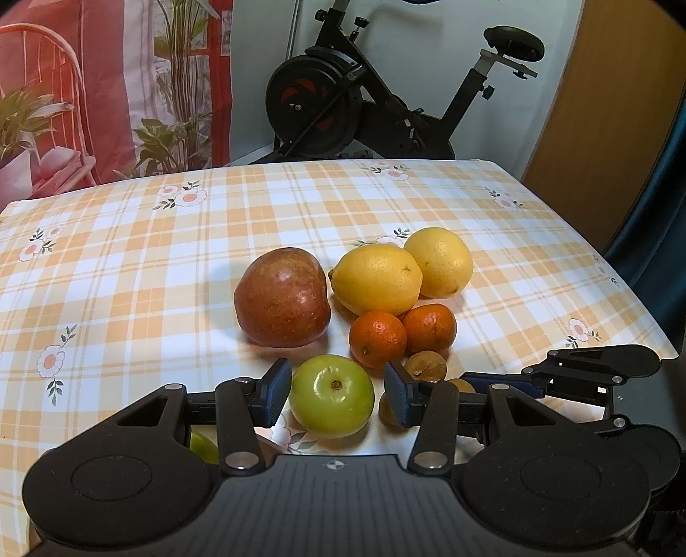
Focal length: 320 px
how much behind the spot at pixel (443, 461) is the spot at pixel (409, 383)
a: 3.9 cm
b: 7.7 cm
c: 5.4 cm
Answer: c
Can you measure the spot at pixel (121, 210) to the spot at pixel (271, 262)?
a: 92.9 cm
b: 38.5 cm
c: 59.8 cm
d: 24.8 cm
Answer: d
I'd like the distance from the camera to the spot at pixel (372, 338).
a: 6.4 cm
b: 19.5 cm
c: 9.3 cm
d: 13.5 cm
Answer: b
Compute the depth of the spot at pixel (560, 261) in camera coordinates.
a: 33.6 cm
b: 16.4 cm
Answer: a
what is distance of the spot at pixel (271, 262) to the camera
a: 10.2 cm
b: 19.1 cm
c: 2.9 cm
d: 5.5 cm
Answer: b
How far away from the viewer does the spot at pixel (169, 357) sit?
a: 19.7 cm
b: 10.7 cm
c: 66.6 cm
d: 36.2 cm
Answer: a
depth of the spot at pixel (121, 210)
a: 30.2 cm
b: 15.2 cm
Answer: a
